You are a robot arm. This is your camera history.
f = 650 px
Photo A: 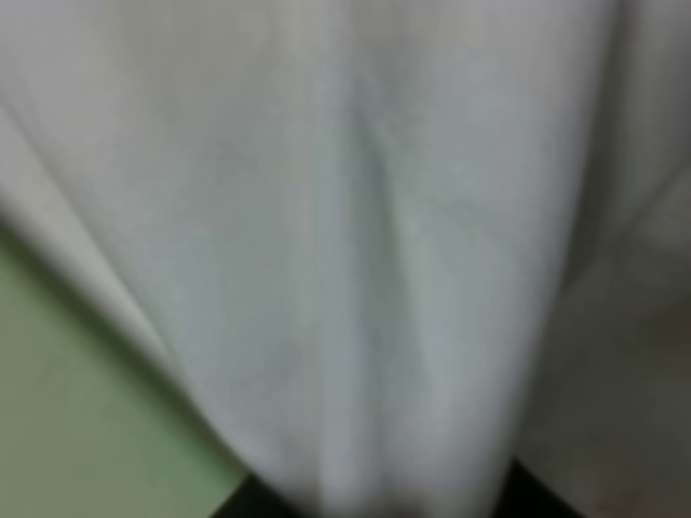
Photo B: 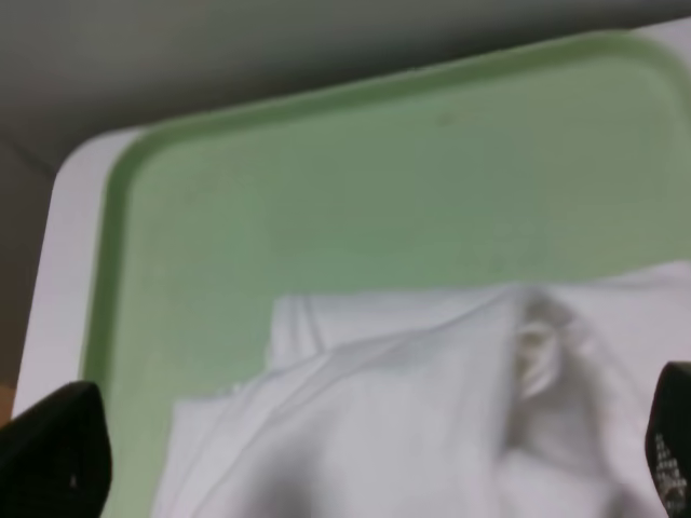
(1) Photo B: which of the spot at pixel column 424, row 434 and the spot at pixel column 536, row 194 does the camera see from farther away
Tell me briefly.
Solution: I think the spot at pixel column 536, row 194.
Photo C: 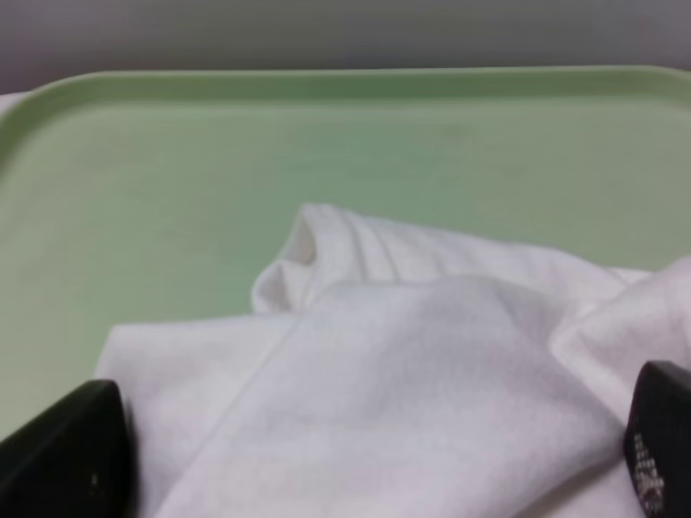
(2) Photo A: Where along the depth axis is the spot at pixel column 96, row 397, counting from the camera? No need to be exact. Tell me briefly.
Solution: Depth: 20cm.
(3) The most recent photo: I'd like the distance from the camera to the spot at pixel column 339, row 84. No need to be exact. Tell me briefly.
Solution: 26cm, roughly.
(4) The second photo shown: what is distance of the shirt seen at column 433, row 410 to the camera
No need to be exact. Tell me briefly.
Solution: 27cm.
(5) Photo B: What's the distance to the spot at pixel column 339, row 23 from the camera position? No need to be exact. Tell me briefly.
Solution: I'd say 36cm.
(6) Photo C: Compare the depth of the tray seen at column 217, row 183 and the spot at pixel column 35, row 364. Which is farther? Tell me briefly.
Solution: The tray seen at column 217, row 183, by depth.
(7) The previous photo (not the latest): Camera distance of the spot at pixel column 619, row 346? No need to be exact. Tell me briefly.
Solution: Somewhere near 26cm.
